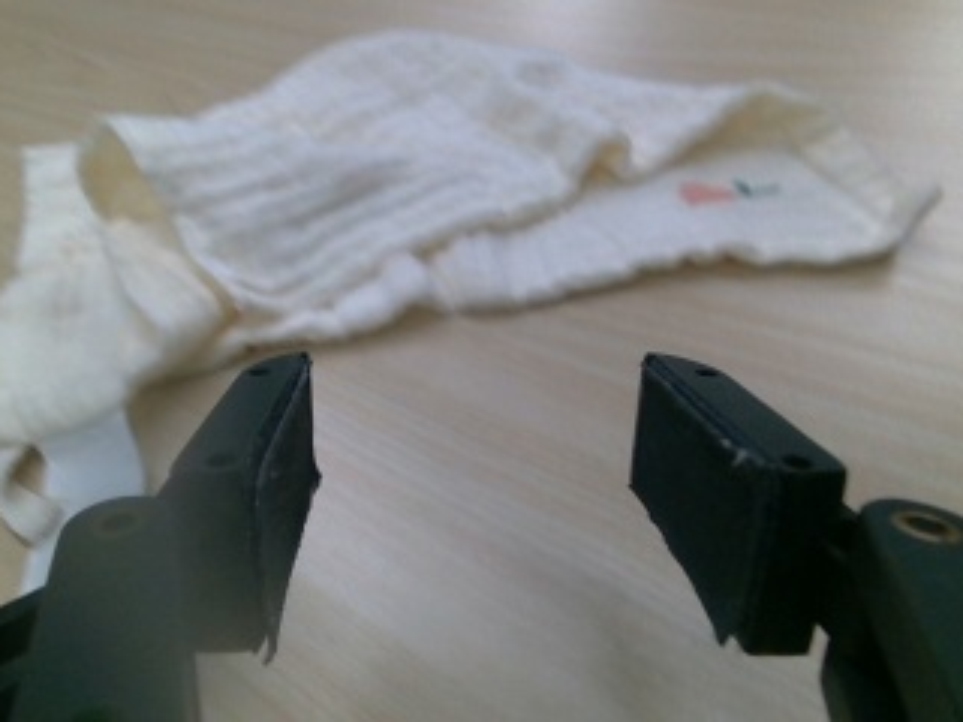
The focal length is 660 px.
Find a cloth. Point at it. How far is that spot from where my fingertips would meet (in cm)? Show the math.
Where the fingertips would meet: pixel (468, 410), depth ~ 11.2 cm
Cloth: pixel (446, 172), depth ~ 22.7 cm
Forward = object depth - fingertip depth = 22.7 - 11.2 = 11.5 cm
Right of the fingertips ~ 0.2 cm
Down from the fingertips ~ -7.4 cm
Distance = sqrt(forward**2 + right**2 + down**2) = sqrt(11.5**2 + 0.2**2 + (-7.4)**2) = 13.7 cm
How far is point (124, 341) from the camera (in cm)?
18.8
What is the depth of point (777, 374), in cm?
15.7
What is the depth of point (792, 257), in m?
0.181
